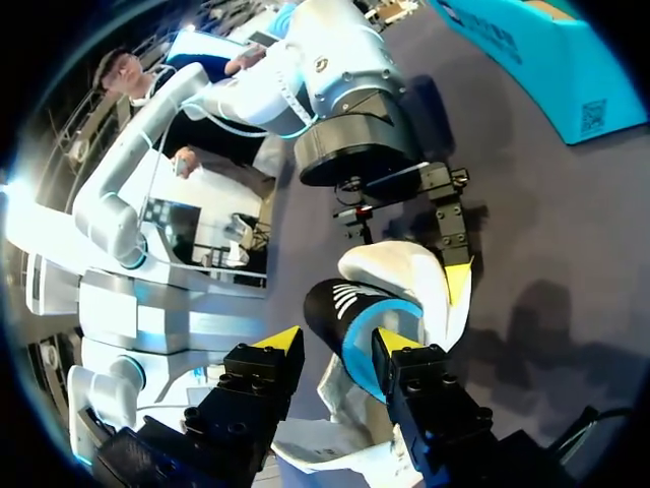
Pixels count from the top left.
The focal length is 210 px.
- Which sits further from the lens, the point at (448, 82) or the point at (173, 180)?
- the point at (173, 180)
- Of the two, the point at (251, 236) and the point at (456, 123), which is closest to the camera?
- the point at (456, 123)
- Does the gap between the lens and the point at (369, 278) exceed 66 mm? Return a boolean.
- true
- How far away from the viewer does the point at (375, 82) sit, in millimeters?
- roughly 140 mm
